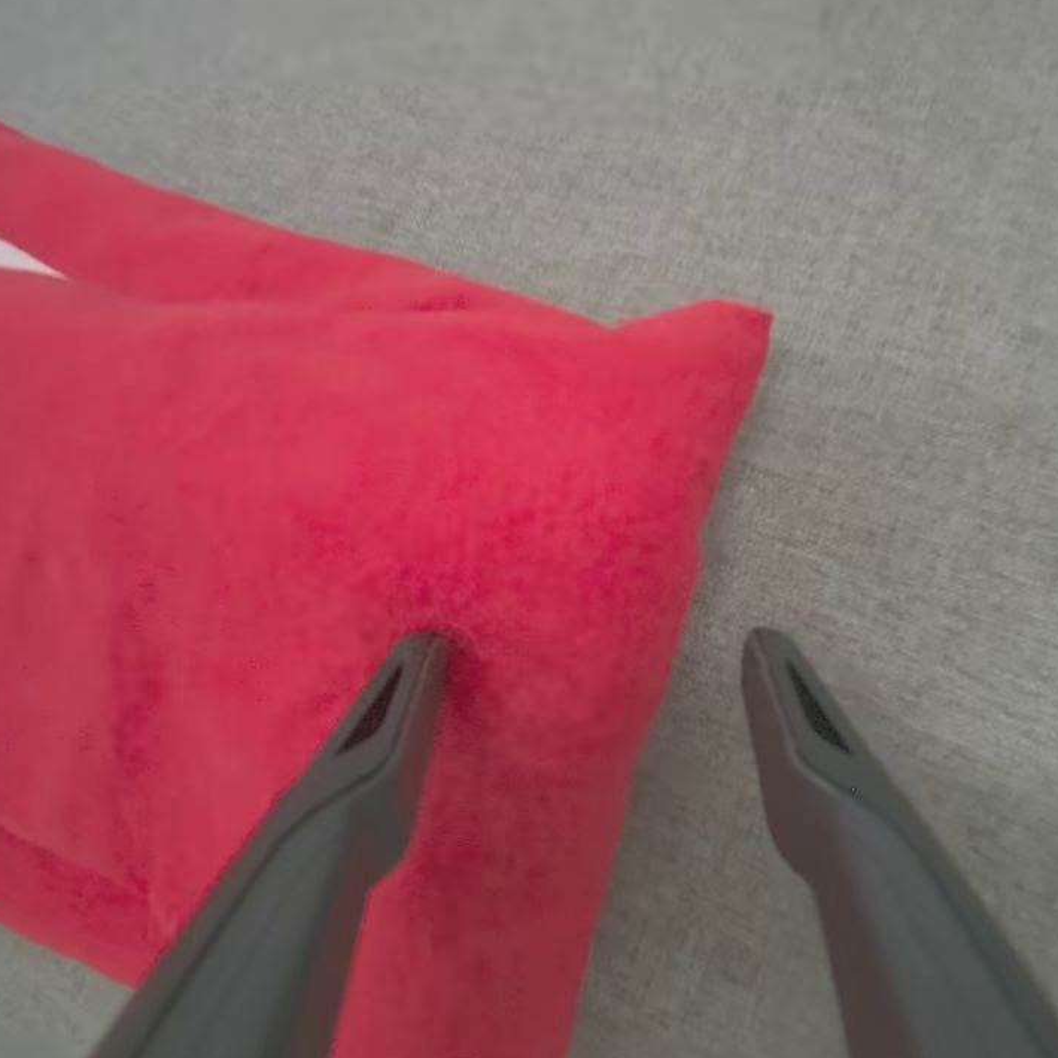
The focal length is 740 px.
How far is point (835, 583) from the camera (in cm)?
12.7
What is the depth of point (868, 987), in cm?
6.5
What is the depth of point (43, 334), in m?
0.129
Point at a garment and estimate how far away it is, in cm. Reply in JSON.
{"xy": [70, 513], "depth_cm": 12.6}
